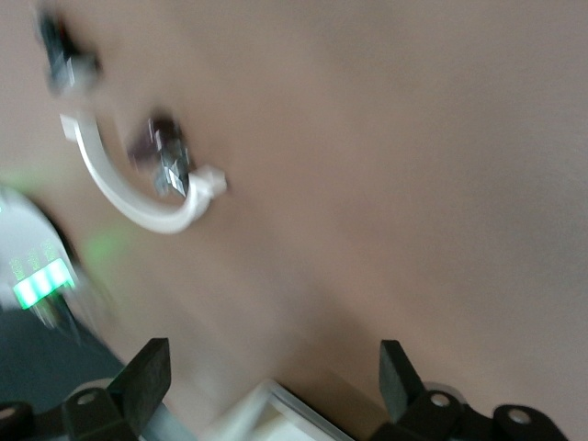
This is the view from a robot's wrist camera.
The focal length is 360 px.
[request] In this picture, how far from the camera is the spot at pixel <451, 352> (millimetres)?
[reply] Approximately 346 mm
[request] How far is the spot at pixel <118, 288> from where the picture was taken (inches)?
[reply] Approximately 22.4 in
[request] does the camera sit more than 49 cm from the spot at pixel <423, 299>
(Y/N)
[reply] N
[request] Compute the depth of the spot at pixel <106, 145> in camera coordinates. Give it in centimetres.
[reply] Approximately 39.8 cm
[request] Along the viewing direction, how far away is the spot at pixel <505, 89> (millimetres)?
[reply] Approximately 214 mm
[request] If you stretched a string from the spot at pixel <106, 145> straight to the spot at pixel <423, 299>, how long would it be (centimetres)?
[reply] Approximately 37.3 cm
